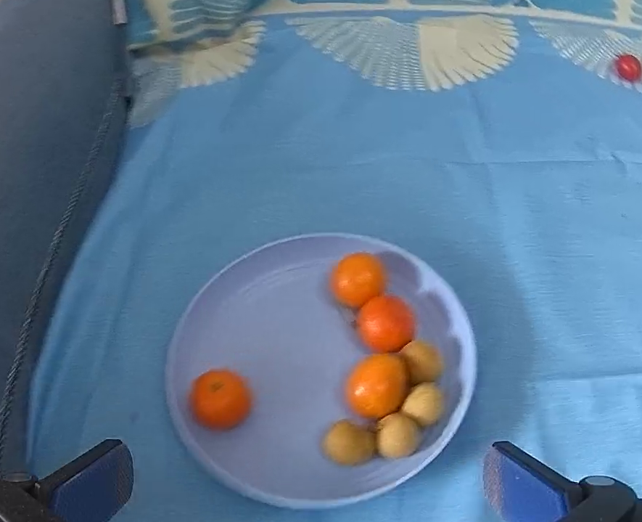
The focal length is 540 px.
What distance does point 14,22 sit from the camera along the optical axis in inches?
17.81

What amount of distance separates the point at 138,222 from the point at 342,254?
0.186 meters

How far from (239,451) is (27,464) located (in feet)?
0.522

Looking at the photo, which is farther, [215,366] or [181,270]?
[181,270]

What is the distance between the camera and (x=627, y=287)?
0.362 m

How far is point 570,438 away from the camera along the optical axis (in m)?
0.298

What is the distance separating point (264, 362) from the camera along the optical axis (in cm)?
35.0

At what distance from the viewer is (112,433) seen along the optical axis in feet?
1.091

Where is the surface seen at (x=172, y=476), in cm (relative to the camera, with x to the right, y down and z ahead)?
(-9.4, 13.4, 31.2)

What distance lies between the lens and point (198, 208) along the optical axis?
0.454 m

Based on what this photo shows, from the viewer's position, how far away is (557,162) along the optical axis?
1.467ft

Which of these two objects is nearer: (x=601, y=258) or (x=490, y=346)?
(x=490, y=346)

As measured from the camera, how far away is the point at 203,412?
311mm

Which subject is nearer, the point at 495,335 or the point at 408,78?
the point at 495,335

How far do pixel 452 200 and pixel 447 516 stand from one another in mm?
250

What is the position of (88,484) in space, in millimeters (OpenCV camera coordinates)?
(-52, 49, 105)

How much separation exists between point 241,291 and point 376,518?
18.1 cm
